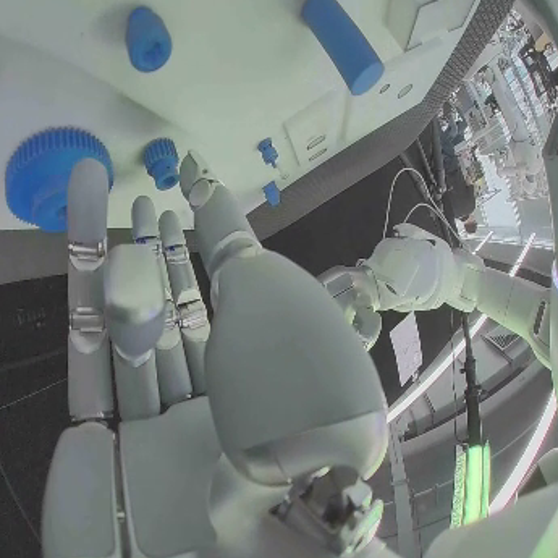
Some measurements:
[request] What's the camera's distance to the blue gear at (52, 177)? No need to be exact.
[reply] 6 centimeters.
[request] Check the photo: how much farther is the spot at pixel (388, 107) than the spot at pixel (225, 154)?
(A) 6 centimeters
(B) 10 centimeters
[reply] A
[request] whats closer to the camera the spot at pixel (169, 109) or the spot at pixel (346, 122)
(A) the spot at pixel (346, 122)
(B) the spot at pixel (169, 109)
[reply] B
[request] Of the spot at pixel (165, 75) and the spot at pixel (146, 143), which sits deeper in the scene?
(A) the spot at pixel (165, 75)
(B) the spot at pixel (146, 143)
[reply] B
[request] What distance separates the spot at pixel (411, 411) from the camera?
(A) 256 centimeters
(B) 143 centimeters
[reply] A
